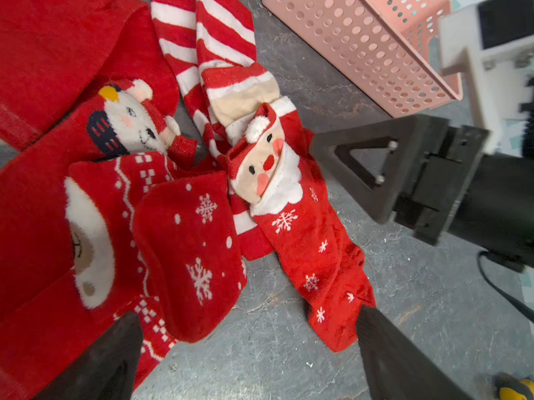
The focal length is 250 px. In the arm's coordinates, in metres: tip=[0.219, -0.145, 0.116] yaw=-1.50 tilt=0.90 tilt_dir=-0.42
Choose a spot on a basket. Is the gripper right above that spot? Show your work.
Basket: pixel (365, 14)
Going straight down, the gripper lands at: (201, 309)
Gap right in the picture ≈ 0.161 m
Gap up in the picture ≈ 0.261 m
Picture right, in the arm's axes = (cos(yaw), sin(yaw)) = (cos(-1.50), sin(-1.50)) = (0.071, -0.997)
Picture up, in the arm's axes = (-sin(yaw), cos(yaw)) = (0.997, 0.071)
Move = gap right × picture right + gap up × picture up = 0.161 × (0.071, -0.997) + 0.261 × (0.997, 0.071) = (0.272, -0.142) m
New position = tip + move = (0.219, -0.145) + (0.272, -0.142) = (0.491, -0.287) m
Distance to move = √(0.272² + (-0.142)²) = 0.307 m
Lined up (within 0.02 m)? 0.307 ≥ 0.02, so no
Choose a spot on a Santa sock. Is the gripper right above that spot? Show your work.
Santa sock: pixel (275, 178)
Going straight down, the gripper lands at: (201, 309)
Gap right in the picture ≈ 0.068 m
Gap up in the picture ≈ 0.086 m
Picture right, in the arm's axes = (cos(yaw), sin(yaw)) = (cos(-1.50), sin(-1.50)) = (0.071, -0.997)
Picture up, in the arm's axes = (-sin(yaw), cos(yaw)) = (0.997, 0.071)
Move = gap right × picture right + gap up × picture up = 0.068 × (0.071, -0.997) + 0.086 × (0.997, 0.071) = (0.091, -0.062) m
New position = tip + move = (0.219, -0.145) + (0.091, -0.062) = (0.310, -0.207) m
Distance to move = √(0.091² + (-0.062)²) = 0.110 m
Lined up (within 0.02 m)? 0.110 ≥ 0.02, so no
